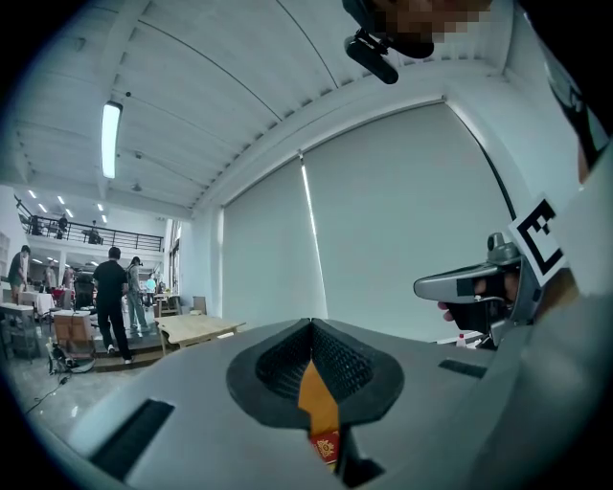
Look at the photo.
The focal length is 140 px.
how much farther the spot at pixel [269, 307] is than the spot at pixel [385, 220] - 0.50 metres.
the spot at pixel [340, 222] depth - 1.22 metres.
less depth (the spot at pixel [372, 216] vs the spot at pixel [229, 232]) - The spot at pixel [372, 216].
